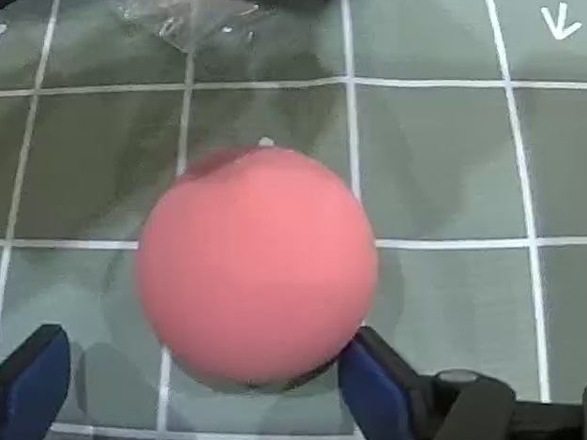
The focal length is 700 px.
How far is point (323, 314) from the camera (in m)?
0.129
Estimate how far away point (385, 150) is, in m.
0.183
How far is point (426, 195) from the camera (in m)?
0.176
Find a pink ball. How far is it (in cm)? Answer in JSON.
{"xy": [257, 263], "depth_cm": 12.9}
